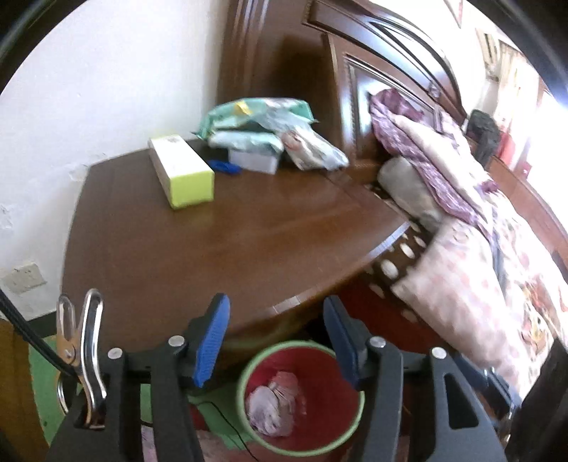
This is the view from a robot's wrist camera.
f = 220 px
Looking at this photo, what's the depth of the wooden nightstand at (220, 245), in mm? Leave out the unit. 206
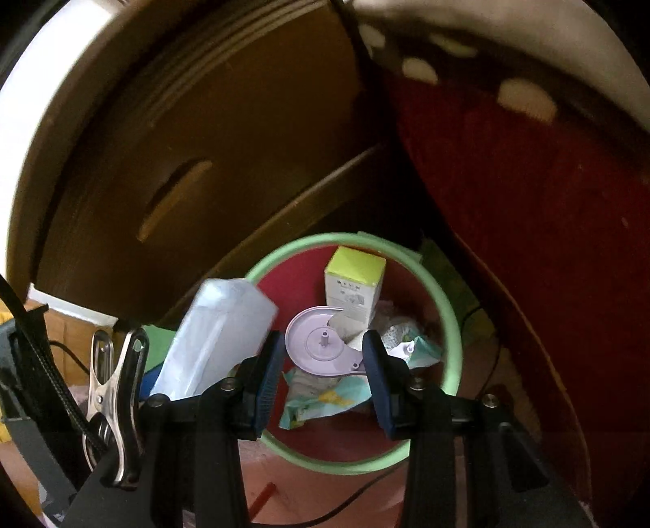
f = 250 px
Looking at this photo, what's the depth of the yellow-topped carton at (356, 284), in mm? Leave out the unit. 238
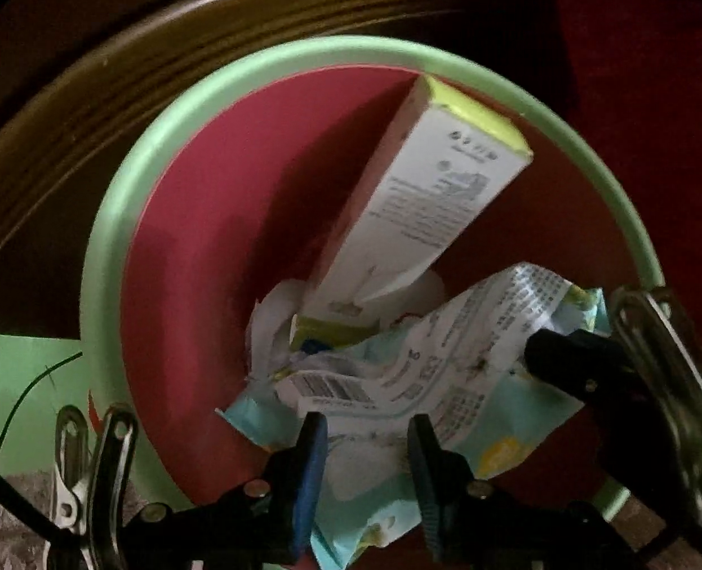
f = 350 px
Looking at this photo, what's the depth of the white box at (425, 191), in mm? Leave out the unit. 153
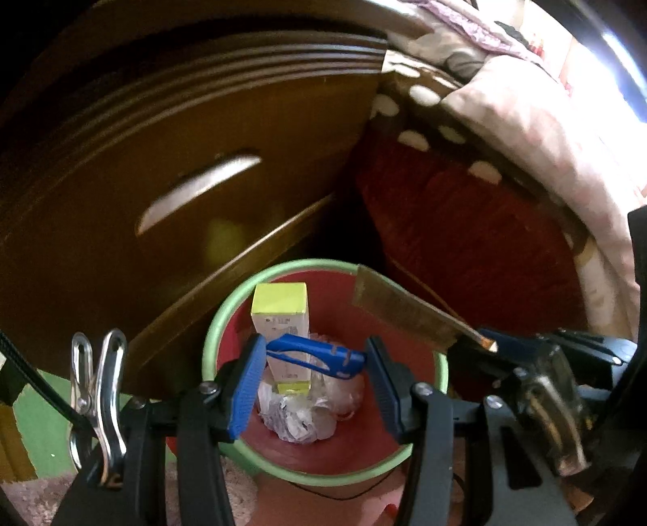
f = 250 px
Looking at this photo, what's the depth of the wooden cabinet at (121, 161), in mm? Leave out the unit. 82
